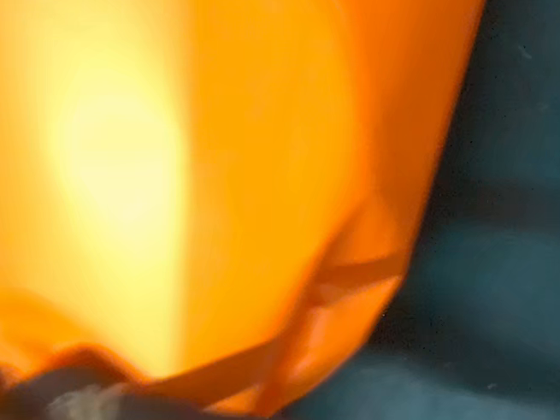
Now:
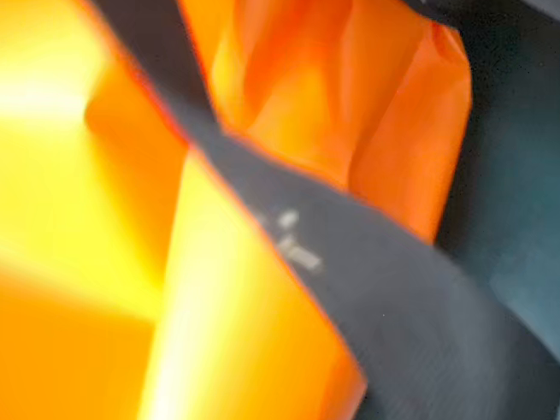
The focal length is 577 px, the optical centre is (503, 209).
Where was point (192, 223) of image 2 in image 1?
out of view
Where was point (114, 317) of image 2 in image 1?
out of view
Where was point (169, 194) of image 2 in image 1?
out of view
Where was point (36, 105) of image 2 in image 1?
out of view
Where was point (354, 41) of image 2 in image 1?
out of view
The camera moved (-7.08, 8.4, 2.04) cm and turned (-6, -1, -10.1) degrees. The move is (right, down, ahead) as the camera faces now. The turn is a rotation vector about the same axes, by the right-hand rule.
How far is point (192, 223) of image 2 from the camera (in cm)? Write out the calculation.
Same point in image 1: out of view, so can't triangulate
Depth ~ 10.7 cm
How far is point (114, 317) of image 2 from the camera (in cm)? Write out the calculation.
Same point in image 1: out of view, so can't triangulate
Depth ~ 11.8 cm
